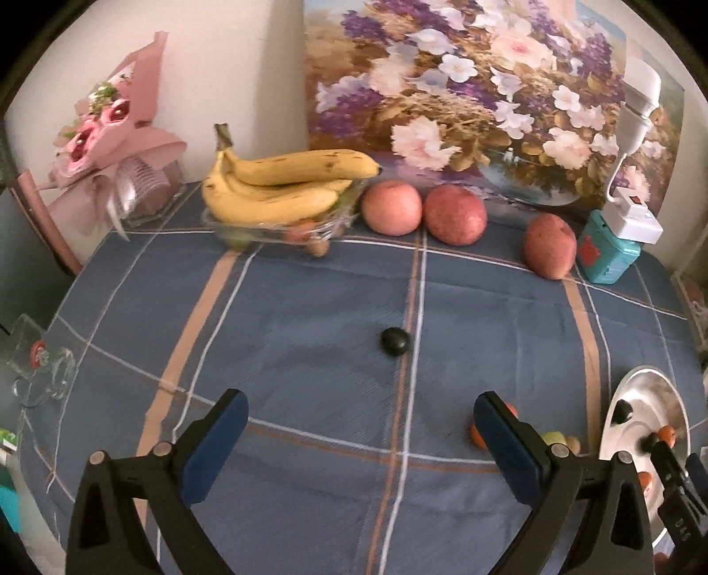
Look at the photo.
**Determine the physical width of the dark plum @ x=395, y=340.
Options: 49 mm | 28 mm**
28 mm

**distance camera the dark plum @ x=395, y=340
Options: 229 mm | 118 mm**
229 mm

